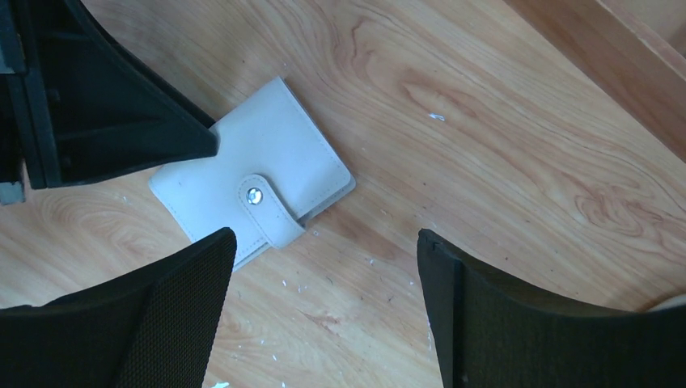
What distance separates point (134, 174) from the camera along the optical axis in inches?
8.83

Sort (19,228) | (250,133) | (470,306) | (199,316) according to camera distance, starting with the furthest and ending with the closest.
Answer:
(19,228) → (250,133) → (199,316) → (470,306)

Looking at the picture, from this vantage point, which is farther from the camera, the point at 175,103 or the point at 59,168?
the point at 175,103

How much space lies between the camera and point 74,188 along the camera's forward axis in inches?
8.98

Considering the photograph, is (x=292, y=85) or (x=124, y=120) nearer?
(x=124, y=120)

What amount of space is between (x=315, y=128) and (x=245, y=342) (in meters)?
0.153

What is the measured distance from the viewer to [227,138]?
0.202 meters

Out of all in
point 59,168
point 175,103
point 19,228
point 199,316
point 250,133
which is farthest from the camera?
point 19,228

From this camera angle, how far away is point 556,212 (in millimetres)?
212

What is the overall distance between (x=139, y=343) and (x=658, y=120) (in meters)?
0.258

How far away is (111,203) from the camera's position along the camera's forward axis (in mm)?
228

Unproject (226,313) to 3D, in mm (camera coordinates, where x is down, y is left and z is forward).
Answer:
(82, 76, 234)

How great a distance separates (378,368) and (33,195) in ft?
0.851

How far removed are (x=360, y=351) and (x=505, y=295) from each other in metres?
0.178

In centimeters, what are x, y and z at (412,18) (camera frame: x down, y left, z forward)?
(-10.1, -4.2, 20.1)

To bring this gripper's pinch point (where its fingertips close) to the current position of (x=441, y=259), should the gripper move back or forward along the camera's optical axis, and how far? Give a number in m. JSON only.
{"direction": "back", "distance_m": 0.035}

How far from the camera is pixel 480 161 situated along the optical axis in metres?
0.210

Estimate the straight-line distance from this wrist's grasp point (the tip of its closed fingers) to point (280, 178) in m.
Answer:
0.065

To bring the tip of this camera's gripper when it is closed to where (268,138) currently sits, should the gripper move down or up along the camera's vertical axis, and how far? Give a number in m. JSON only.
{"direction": "up", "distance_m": 0.050}

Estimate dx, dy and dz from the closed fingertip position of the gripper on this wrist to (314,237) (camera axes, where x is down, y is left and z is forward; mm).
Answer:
(9, 10, 74)

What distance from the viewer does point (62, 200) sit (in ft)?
0.754

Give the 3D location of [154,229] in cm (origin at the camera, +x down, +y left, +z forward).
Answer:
(2.5, 12.3, 22.9)

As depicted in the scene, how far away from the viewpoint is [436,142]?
0.690ft

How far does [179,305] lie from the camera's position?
0.097 metres

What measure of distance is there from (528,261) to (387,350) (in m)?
0.108

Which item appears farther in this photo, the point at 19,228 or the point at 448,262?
the point at 19,228

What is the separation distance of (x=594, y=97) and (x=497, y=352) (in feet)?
0.635
